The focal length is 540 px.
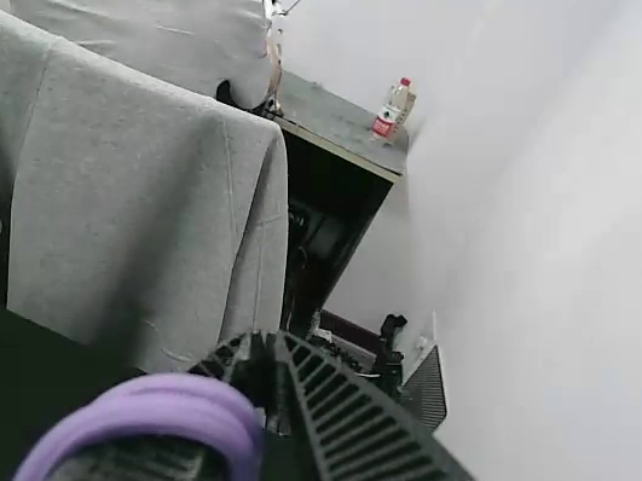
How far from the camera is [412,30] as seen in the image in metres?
1.883

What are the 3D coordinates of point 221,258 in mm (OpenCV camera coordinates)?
(-123, 22, 673)

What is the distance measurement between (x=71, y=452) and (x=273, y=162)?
60.8 centimetres

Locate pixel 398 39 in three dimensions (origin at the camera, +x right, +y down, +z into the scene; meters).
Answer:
(0.268, -0.697, 1.904)

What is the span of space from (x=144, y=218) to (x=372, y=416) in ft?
1.908

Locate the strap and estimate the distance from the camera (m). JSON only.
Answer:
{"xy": [155, 415], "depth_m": 0.091}

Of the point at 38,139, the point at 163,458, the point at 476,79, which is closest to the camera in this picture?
the point at 163,458

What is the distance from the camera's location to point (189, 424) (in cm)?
9.1

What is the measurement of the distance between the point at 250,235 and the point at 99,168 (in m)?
0.192

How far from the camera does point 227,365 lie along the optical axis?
12.0 centimetres

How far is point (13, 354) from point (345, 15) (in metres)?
1.682

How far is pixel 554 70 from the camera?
1583 millimetres

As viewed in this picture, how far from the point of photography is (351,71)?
198.1cm

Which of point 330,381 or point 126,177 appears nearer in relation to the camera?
point 330,381

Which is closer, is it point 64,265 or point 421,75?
point 64,265

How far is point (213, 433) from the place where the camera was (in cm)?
9.2

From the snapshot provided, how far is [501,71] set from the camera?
1.716 metres

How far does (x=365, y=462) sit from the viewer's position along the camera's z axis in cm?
8.9
